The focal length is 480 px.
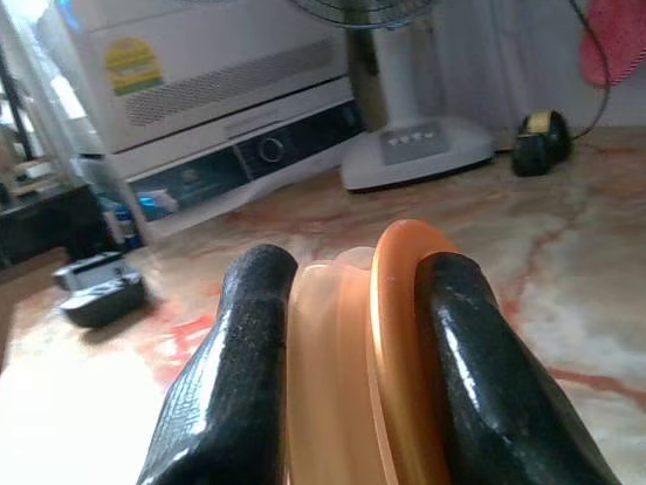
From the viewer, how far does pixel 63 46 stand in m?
0.745

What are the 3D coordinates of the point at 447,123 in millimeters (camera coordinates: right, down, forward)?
(195, -186, 750)

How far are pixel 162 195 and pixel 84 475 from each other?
61.3cm

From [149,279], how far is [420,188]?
0.393 m

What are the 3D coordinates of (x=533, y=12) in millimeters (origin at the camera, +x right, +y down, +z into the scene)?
(339, -372, 774)

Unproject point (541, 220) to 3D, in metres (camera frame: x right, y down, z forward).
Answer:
(0.216, -0.021, 0.472)

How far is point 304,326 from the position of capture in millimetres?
89

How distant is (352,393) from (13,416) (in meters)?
0.442

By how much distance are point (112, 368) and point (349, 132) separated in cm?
73.2

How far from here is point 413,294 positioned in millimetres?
88

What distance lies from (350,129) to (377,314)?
0.979 meters

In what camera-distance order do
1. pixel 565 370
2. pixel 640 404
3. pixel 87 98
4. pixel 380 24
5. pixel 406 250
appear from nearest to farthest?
pixel 406 250
pixel 640 404
pixel 565 370
pixel 380 24
pixel 87 98

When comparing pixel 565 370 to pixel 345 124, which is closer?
pixel 565 370

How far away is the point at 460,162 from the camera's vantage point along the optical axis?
66.8 centimetres

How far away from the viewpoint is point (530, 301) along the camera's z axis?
355mm

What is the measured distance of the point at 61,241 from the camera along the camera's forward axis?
0.866 m

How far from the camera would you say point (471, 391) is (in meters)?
0.060

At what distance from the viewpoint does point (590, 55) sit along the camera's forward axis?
702mm

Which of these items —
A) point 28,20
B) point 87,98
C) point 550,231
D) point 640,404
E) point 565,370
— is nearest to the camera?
point 640,404

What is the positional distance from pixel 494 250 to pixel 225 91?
0.615 metres

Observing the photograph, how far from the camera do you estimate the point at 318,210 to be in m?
0.700

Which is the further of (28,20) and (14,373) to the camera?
(28,20)

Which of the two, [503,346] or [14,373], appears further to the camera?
[14,373]
